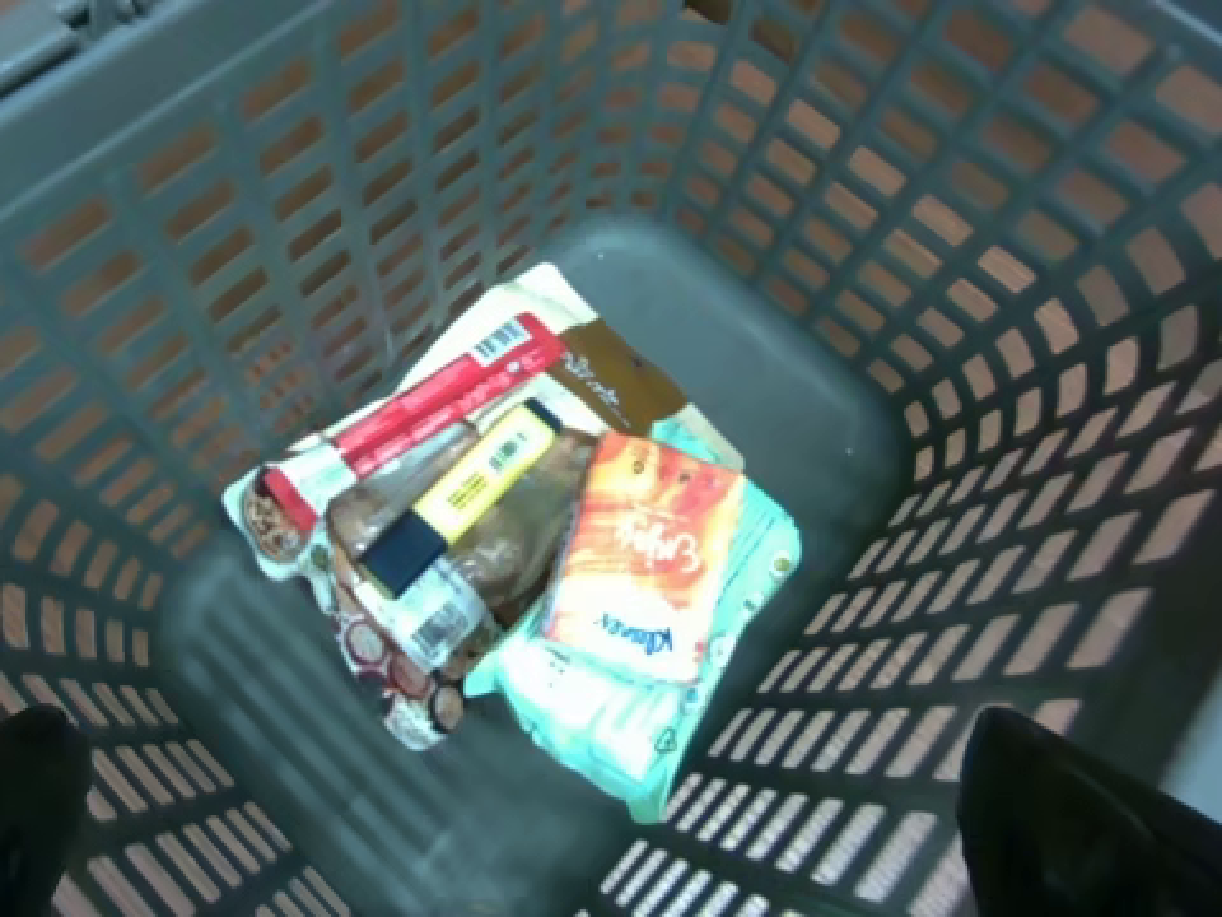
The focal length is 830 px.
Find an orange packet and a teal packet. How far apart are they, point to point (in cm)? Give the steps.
Orange packet: at (653, 531), depth ≈ 28.1 cm
Teal packet: at (609, 722), depth ≈ 28.0 cm
Difference in the image plane ≈ 6.6 cm
Depth difference = 28.1 − 28.0 = 0.1 cm
Distance = √(difference in the image plane² + depth difference²) = √(6.6² + 0.1²) = 6.6 cm
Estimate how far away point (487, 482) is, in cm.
37.7
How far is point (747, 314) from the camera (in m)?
0.46
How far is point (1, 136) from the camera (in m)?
0.19
